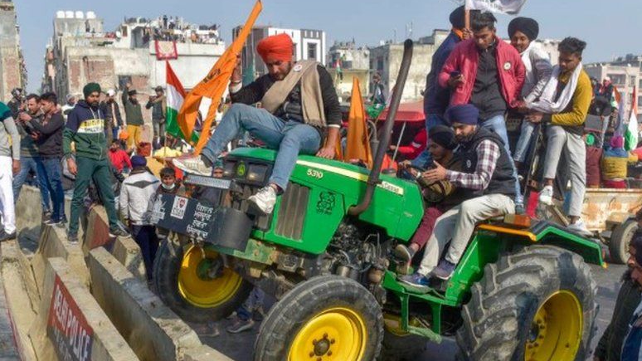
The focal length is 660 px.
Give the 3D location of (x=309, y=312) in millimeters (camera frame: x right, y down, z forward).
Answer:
(-71, 837, 4190)

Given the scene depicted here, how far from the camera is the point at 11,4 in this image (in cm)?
5578

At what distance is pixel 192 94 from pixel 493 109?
3038 millimetres

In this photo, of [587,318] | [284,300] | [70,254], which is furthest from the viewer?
[70,254]

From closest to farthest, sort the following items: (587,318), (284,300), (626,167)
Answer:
(284,300), (587,318), (626,167)

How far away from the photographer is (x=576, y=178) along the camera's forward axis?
313 inches

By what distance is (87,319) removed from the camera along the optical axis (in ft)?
15.4

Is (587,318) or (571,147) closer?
(587,318)

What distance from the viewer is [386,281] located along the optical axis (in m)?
4.93

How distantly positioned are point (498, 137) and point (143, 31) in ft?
184

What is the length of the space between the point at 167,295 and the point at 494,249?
2.75 meters

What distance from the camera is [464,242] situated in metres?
4.87

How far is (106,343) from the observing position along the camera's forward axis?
4.24 m

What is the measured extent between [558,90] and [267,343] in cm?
490

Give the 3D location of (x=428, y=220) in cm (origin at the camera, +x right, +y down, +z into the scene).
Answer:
(82, 31, 509)

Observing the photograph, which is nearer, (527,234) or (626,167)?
(527,234)

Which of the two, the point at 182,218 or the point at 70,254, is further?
the point at 70,254

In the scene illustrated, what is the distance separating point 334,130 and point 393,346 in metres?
1.99

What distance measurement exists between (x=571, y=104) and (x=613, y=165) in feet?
11.8

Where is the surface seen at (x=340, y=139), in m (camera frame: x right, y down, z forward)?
(0.18, -0.38, 6.13)

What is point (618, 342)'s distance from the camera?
14.2 feet

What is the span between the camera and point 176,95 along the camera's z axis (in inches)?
327

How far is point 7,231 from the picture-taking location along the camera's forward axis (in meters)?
8.07
